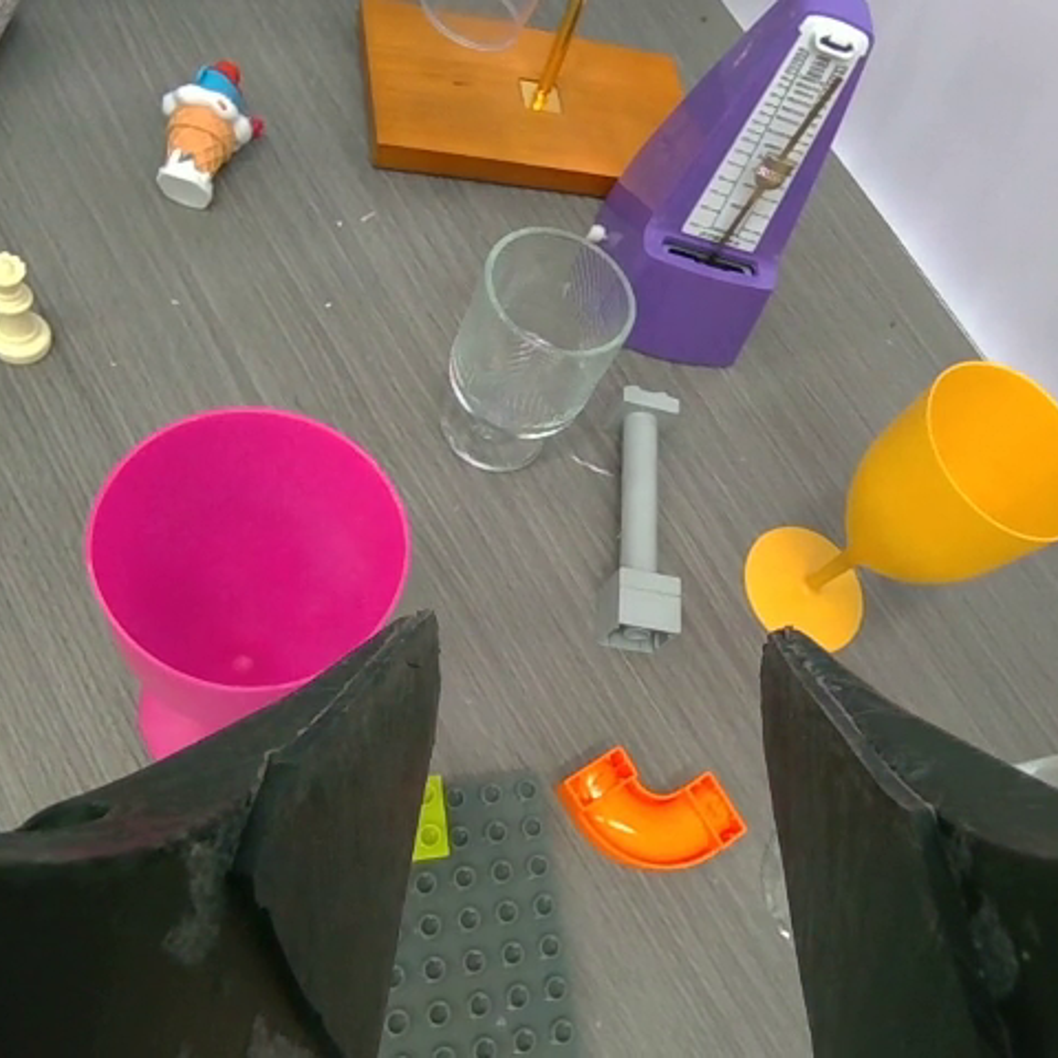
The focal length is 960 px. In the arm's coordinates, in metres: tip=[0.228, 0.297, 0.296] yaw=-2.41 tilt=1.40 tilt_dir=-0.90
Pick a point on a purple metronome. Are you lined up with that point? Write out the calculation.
Purple metronome: pixel (706, 199)
Going straight down, the gripper lands at: (350, 893)
Error right in the picture ≈ 0.122 m
Error up in the picture ≈ 0.332 m
Picture right, in the arm's axes = (cos(yaw), sin(yaw)) = (cos(-2.41), sin(-2.41)) = (-0.744, -0.668)
Picture up, in the arm's axes = (-sin(yaw), cos(yaw)) = (0.668, -0.744)
Move = error right · picture right + error up · picture up = 0.122 · (-0.744, -0.668) + 0.332 · (0.668, -0.744) = (0.131, -0.329) m
New position = tip + move = (0.228, 0.297) + (0.131, -0.329) = (0.359, -0.032) m
Length of the move = √(0.131² + (-0.329)²) = 0.354 m
Lined up (within 0.02 m)? 0.354 ≥ 0.02, so no
